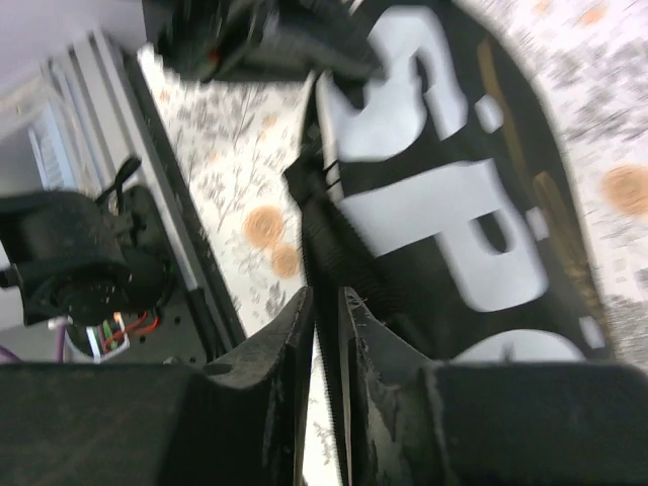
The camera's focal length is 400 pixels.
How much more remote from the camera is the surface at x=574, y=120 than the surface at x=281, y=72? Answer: 14.7cm.
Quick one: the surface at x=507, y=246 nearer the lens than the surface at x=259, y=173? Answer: Yep.
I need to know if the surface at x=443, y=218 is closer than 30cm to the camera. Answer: Yep.
